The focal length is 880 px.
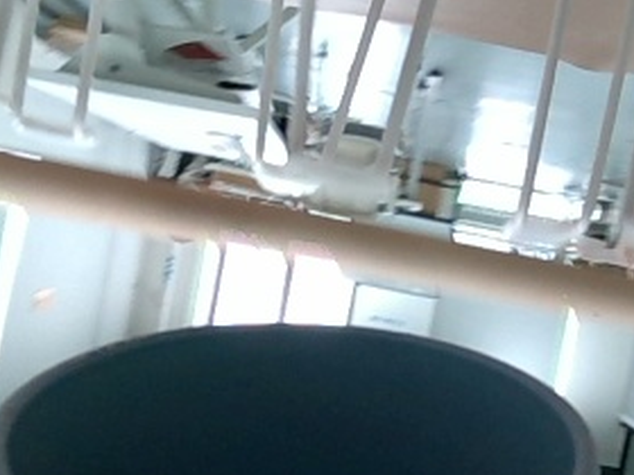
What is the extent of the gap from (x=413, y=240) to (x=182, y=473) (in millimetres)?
91

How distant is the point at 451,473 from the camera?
13.0 centimetres

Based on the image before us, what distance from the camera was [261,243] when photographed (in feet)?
0.675

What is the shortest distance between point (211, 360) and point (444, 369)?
3.5 cm

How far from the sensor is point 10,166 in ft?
0.659

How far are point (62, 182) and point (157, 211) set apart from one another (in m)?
0.022

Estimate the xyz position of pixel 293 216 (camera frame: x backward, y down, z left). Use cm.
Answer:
(-20.5, -0.5, 0.5)

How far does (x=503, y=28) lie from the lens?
635 mm

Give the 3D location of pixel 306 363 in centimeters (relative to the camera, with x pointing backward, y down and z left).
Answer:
(-13.4, 1.9, 0.1)

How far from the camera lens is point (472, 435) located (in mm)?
126

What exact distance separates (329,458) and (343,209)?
0.091 m

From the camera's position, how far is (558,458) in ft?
0.358

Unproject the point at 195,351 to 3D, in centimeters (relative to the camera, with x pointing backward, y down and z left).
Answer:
(-13.1, 1.7, 1.8)

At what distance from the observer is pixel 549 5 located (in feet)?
1.826

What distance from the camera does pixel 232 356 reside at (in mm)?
133

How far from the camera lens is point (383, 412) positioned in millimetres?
134
